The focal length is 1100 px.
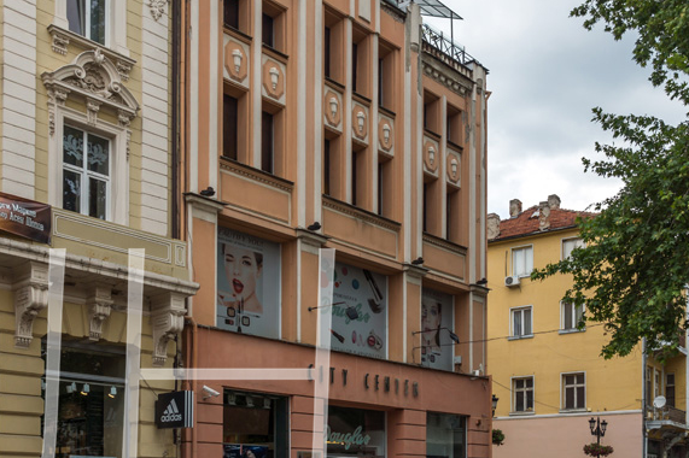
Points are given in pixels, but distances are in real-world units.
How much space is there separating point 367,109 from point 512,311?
25548 mm

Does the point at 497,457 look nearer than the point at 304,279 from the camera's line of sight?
No

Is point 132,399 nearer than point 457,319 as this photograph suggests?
Yes

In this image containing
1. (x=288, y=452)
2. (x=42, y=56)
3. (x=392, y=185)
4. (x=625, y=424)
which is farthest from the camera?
(x=625, y=424)

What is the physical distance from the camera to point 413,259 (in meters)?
31.0

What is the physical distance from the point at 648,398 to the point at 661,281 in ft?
96.5

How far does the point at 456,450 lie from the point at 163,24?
16011 millimetres

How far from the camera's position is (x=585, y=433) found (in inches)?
1951

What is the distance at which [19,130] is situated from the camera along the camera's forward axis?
64.7 ft

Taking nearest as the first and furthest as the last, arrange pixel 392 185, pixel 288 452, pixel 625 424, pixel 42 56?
pixel 42 56 → pixel 288 452 → pixel 392 185 → pixel 625 424

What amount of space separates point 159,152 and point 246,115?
10.9 feet

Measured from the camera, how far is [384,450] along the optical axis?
29816 mm

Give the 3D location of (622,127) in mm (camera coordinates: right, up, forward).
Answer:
(5980, 2197, 23660)

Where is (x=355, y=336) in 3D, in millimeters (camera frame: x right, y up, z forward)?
(287, -2857, 29000)

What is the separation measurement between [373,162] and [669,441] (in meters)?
30.6

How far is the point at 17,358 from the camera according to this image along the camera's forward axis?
1906 cm

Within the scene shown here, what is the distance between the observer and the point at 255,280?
2572cm

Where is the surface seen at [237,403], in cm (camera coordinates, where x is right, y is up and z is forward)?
(-239, -388, 2441)

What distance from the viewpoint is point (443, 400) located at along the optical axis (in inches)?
1252

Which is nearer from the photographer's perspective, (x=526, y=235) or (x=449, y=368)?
(x=449, y=368)

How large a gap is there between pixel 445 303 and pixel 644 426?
1907cm

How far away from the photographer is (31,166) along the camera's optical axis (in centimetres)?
1988

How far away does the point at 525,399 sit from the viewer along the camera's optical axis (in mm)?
51762
